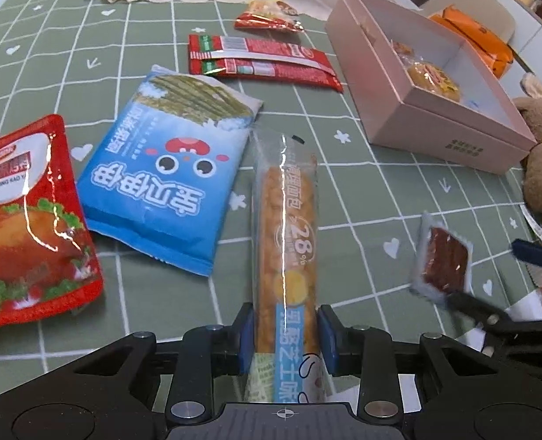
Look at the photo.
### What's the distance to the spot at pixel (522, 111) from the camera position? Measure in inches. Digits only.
13.5

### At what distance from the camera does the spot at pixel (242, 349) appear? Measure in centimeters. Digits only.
9.7

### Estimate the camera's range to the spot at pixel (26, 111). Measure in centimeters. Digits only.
18.7

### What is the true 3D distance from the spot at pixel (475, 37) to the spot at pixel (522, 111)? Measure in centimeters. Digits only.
15.0

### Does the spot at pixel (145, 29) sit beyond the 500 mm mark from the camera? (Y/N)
N

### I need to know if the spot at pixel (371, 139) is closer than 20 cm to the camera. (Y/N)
N

